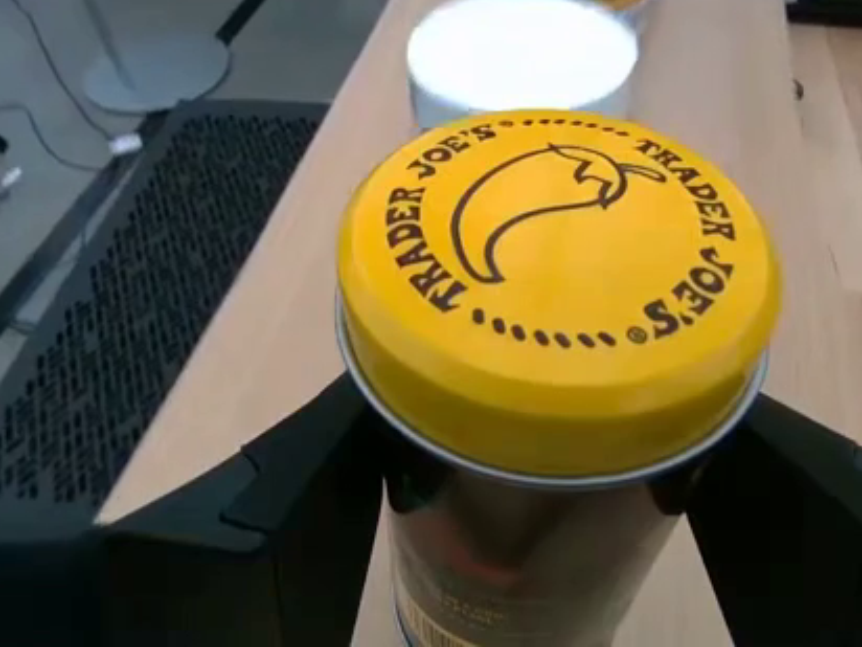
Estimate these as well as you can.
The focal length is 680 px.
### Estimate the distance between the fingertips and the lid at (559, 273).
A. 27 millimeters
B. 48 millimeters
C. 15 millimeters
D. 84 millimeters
B.

